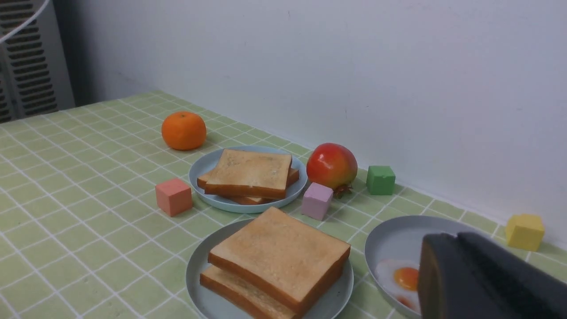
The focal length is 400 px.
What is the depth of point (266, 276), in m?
0.407
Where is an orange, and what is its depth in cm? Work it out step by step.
Position in the image: (184, 129)
Endpoints: (161, 130), (206, 130)
Size in the image = 206 - 161 = 45 px
Actual size: about 7.7 cm
Depth = focal length * actual size / size in the image = 400 * 7.7 / 45 = 68.4 cm
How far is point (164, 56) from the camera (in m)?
0.941
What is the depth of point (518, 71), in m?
0.509
